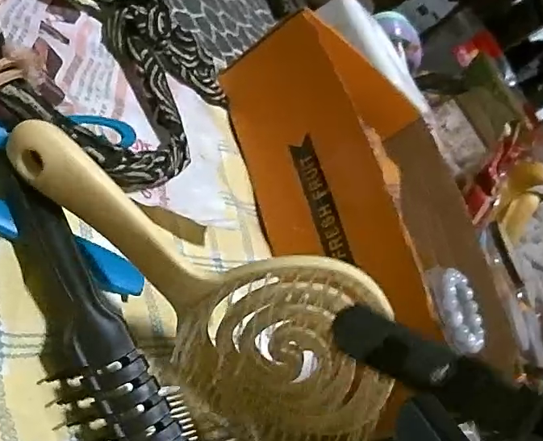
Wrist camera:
1. What's the distance from my viewpoint to the spot at (288,381) (cm)?
17.7 centimetres
2. What's the depth to the spot at (336,20) (cm)?
59.2 centimetres
3. Which one is deeper in the image, the spot at (314,334) or the spot at (131,64)?
The spot at (131,64)
4. How much distance separates the camera from the spot at (395,242) (cm)?
27.3 centimetres
5. distance from camera to the spot at (351,118) (cm)?
30.5 centimetres
6. Where along the depth axis is the spot at (133,53), counting from the camera (cm)?
29.1 centimetres
7. Could you tell me how far apart the spot at (288,381) and the spot at (395,242) really are (cm)?
12.4 centimetres
